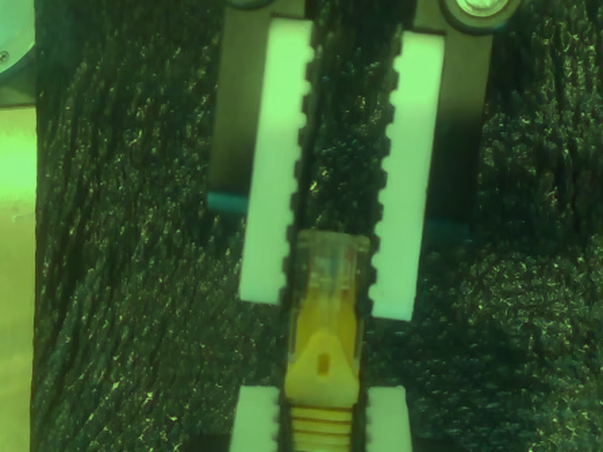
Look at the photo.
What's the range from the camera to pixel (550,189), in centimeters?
Around 38.4 cm
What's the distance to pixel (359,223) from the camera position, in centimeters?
Around 40.3 cm
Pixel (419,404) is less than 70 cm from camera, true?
Yes
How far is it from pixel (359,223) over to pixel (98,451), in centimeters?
Around 17.4 cm
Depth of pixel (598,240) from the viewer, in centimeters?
Around 37.6 cm
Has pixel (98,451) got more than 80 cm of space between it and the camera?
No
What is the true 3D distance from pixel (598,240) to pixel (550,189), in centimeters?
Around 3.2 cm
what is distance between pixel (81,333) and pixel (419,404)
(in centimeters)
Around 17.7 cm
